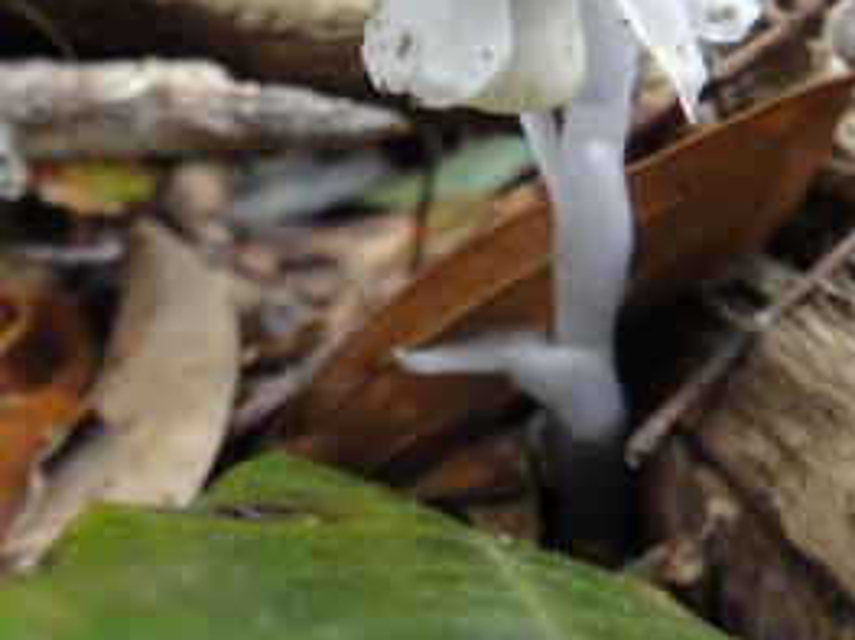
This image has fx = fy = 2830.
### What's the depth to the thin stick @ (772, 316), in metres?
0.122 metres.

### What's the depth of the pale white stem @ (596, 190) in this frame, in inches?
4.5 inches.

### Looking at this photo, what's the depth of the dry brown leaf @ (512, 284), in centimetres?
12.3 centimetres.

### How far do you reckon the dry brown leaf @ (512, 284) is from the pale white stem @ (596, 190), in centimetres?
1.0 centimetres.

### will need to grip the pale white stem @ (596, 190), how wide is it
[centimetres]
0.3 centimetres.

